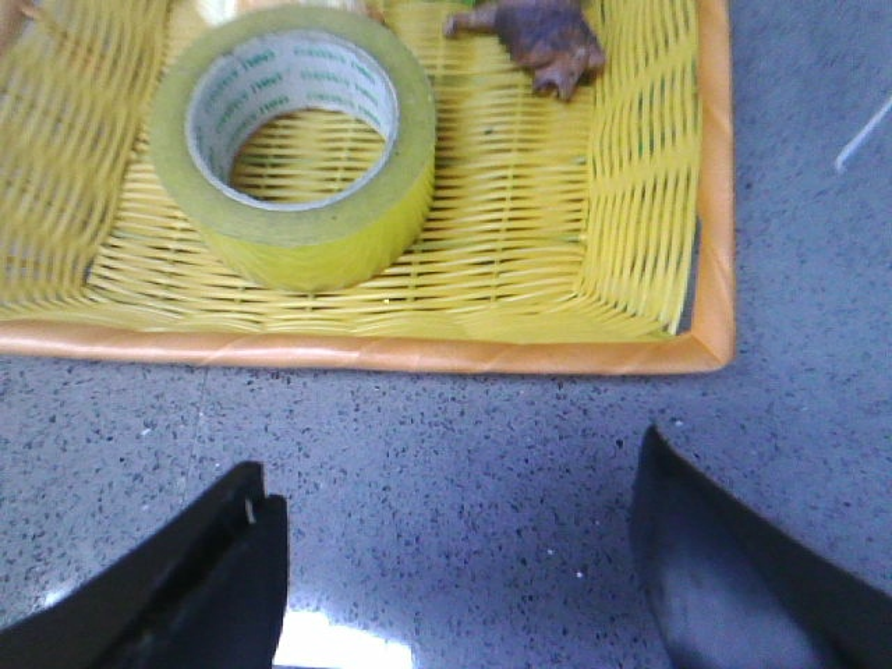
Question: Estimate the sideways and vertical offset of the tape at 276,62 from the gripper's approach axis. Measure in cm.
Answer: It's 7.4 centimeters to the left and 7.0 centimeters up in the gripper's frame.

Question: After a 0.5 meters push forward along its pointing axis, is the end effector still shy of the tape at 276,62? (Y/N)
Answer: N.

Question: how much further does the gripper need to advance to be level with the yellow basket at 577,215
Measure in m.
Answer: 0.209 meters more.

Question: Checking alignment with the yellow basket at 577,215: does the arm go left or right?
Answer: Right, no doubt.

